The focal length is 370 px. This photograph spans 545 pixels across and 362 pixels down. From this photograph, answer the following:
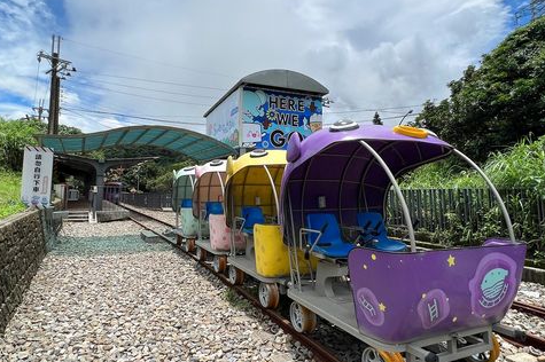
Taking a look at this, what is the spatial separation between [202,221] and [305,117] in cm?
1397

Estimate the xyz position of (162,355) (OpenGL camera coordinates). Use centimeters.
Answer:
(-133, -208, -447)

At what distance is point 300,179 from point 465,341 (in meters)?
3.09

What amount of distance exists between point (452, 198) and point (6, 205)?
10.5 metres

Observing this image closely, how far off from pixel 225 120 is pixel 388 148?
1867cm

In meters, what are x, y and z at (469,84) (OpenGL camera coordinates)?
(10.07, 5.01, -19.10)

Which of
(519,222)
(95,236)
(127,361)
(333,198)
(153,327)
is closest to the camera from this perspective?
(127,361)

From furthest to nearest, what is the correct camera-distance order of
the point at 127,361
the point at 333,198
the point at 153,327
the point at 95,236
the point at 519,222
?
the point at 95,236 → the point at 519,222 → the point at 333,198 → the point at 153,327 → the point at 127,361

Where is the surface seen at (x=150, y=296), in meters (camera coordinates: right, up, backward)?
(-2.23, -2.08, -6.74)

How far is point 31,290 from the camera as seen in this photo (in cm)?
688

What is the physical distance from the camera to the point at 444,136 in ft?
62.4

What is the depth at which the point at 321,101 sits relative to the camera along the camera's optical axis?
23124 millimetres

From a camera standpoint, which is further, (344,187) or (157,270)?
(157,270)

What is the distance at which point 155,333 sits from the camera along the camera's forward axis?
510cm

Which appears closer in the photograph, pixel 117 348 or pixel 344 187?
pixel 117 348

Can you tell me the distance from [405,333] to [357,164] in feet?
11.0

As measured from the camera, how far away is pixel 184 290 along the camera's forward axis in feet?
23.5

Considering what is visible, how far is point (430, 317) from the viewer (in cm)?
323

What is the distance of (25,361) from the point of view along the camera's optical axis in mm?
4223

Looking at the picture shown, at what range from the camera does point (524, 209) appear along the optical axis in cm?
800

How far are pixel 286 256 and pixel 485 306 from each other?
8.87 feet

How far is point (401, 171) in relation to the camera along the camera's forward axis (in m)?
5.61
